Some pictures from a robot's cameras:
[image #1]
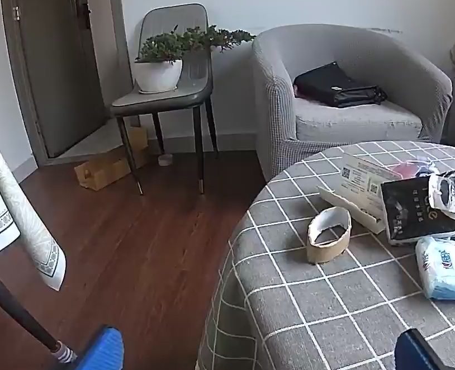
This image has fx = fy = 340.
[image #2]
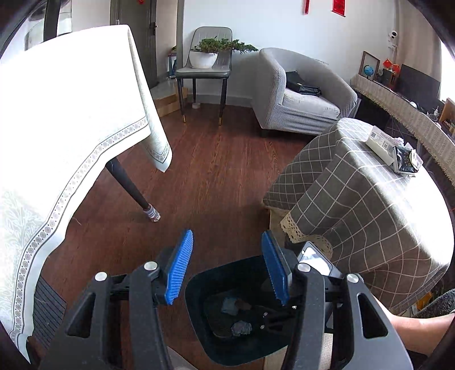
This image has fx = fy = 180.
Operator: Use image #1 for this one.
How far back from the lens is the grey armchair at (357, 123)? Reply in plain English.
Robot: 43.2 inches from the camera.
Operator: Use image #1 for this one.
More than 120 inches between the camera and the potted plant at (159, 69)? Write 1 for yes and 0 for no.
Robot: 0
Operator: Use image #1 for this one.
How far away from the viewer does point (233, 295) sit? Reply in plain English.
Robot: That's 10.7 inches.
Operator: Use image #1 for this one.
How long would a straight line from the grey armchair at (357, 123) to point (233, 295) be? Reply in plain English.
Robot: Approximately 38.6 inches.
